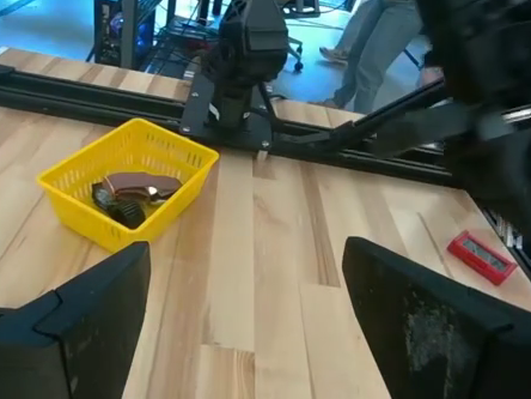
| gripper tip distance to the brown block at (135, 188) (mm) | 291 |
| the yellow bin at (178, 147) L/R | left |
| camera range to the yellow bin at (178, 147) (mm) | 437 |
